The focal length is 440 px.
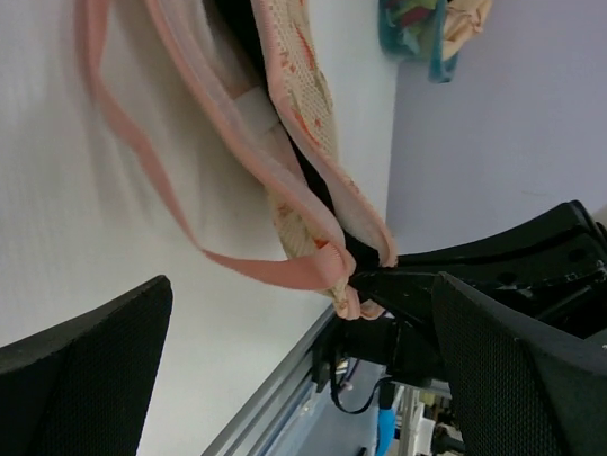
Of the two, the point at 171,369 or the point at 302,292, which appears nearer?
the point at 171,369

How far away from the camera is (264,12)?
200 millimetres

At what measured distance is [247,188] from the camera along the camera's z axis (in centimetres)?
32.3

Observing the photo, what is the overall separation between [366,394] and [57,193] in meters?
0.75

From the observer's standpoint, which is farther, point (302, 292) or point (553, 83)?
point (553, 83)

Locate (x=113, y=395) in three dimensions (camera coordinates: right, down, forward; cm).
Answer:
(-4.5, 4.0, 10.4)

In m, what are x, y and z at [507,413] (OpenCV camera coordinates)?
(0.043, 0.040, 0.093)

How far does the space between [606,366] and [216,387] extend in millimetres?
292

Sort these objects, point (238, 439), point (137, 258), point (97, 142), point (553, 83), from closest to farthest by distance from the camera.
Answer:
point (97, 142), point (137, 258), point (238, 439), point (553, 83)

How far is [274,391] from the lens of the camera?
0.42 metres

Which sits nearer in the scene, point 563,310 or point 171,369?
point 563,310

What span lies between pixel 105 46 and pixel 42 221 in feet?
0.26

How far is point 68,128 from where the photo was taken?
7.14 inches

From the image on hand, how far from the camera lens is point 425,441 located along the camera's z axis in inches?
57.69

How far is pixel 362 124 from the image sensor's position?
0.57 m

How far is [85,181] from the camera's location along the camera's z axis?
0.19 meters

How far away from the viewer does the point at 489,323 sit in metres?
0.10

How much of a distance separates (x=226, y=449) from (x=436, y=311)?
0.27 m

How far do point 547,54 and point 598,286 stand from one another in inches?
24.04

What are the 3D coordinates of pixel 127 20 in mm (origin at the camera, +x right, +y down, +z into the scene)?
(-80, -95, 200)

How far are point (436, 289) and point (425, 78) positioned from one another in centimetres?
69.6

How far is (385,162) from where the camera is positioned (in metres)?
0.72

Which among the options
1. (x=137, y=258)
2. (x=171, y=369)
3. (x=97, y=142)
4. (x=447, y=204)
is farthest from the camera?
(x=447, y=204)
